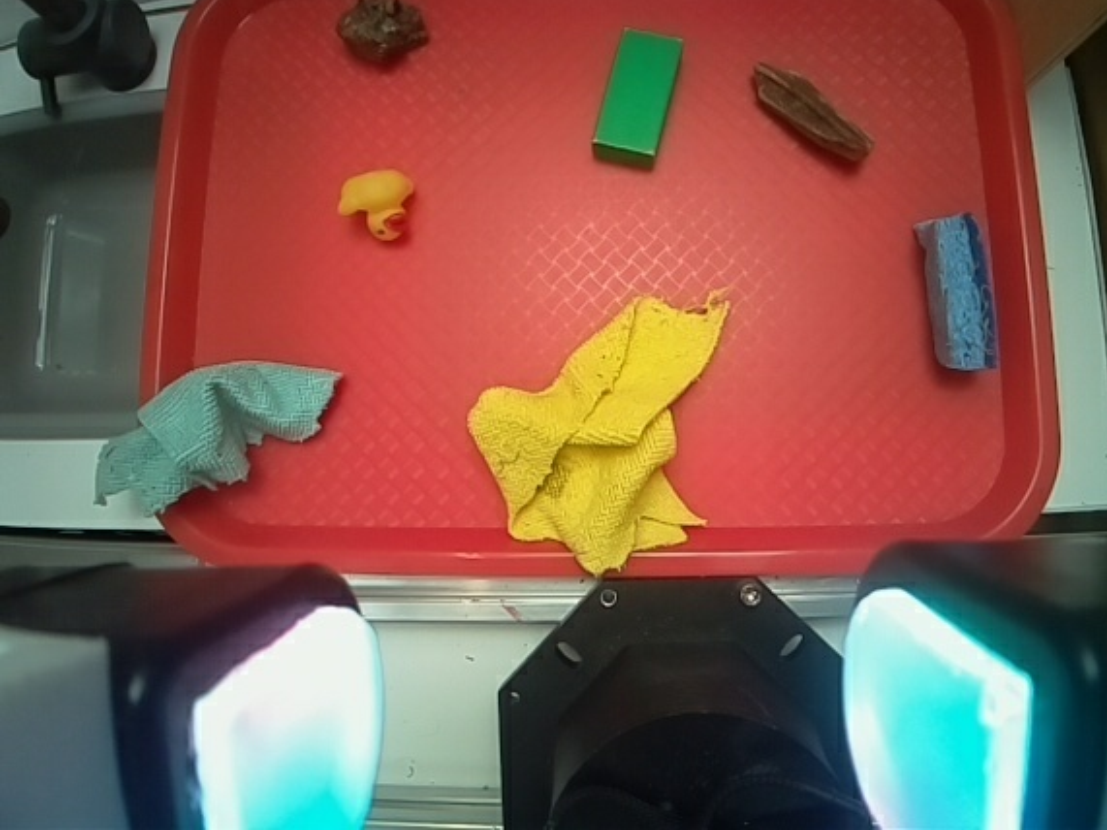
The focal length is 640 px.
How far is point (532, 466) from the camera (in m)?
0.271
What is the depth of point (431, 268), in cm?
30.0
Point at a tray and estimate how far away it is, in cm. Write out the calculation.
Location: (212, 132)
Edge pixels: (151, 257), (1042, 250)
Apparent size = √((1042 − 151)² + (257 − 250)²) = 891 px
Real size ≈ 41.1 cm
Depth = focal length × real size / apparent size = 640 × 41.1 / 891 = 29.5 cm
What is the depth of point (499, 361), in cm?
29.3
